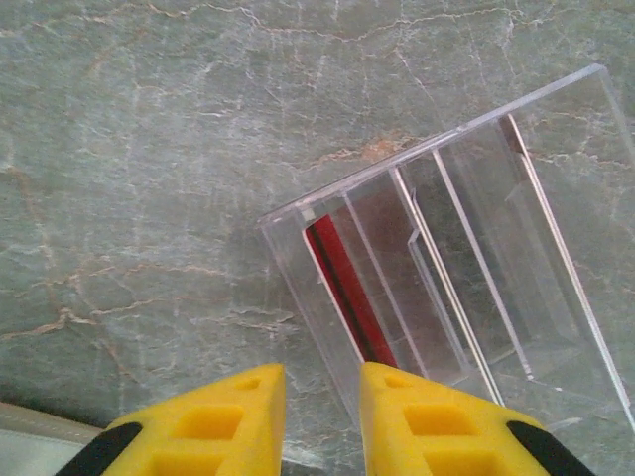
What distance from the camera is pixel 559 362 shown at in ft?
0.597

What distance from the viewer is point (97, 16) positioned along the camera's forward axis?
159 millimetres

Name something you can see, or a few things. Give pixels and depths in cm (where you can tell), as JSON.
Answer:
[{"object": "credit card", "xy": [341, 283], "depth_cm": 17.1}, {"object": "clear slotted stand", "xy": [477, 248]}]

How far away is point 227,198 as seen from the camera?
167mm

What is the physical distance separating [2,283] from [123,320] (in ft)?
0.169

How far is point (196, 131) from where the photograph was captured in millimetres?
165

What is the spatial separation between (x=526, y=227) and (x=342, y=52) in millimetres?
115

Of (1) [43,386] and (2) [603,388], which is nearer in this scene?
(1) [43,386]

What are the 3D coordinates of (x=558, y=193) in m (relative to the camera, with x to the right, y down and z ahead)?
(0.110, -0.019, 0.179)

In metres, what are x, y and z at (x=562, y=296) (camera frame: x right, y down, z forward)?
(0.113, 0.029, 0.181)

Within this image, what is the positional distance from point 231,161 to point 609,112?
0.176 meters

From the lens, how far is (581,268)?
0.181 metres

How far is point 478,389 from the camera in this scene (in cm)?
17.9

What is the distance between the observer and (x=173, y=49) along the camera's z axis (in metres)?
0.162

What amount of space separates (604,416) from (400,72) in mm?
189

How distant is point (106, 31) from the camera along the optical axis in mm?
160
